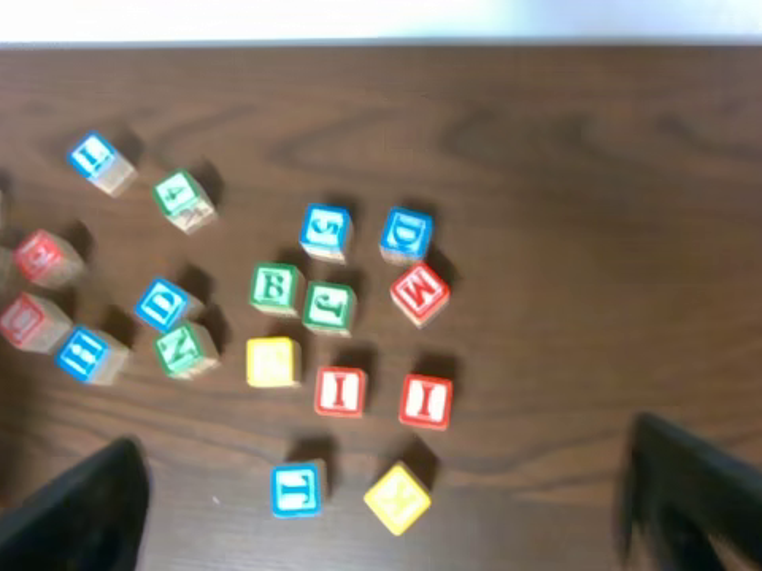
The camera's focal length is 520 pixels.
**If this image were rotated 180 degrees, which side of the blue block located at (294, 476) would the gripper be on, left or right?**
left

**If the items were numbered upward starting from the bottom of the picture, which of the blue-bordered wooden cube located at (326, 232) or the blue block located at (294, 476) gets the smaller number?**
the blue block

